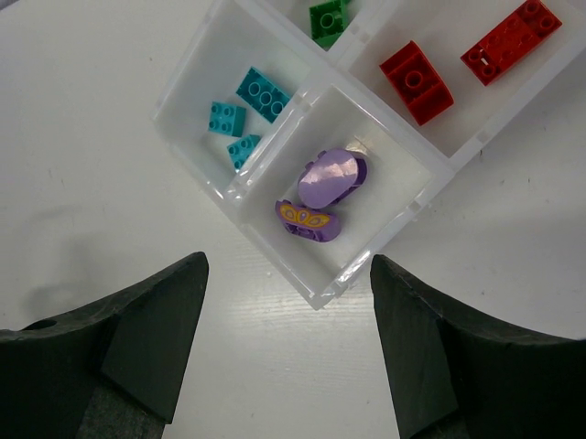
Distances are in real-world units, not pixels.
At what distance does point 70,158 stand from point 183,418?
385 millimetres

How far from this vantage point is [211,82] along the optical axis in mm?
353

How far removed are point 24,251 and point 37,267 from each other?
0.117 ft

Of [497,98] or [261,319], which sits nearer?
[497,98]

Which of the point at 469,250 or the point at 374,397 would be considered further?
the point at 374,397

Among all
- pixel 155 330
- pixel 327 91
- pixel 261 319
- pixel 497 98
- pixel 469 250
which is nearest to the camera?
pixel 155 330

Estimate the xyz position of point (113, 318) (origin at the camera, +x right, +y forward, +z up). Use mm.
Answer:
(-42, 81, -23)

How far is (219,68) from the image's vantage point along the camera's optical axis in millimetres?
344

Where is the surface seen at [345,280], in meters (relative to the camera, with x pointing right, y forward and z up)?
(0.036, 0.283, -0.049)

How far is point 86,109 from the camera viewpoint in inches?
18.74

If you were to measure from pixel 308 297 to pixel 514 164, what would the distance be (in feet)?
0.702

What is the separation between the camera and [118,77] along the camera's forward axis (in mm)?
450

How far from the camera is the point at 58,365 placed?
0.061 meters

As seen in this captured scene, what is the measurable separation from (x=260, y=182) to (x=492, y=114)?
0.669 ft

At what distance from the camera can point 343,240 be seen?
36.0 centimetres

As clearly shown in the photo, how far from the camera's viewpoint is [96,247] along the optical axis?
0.495 m

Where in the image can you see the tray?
(316, 296)

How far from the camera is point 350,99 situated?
0.262 metres
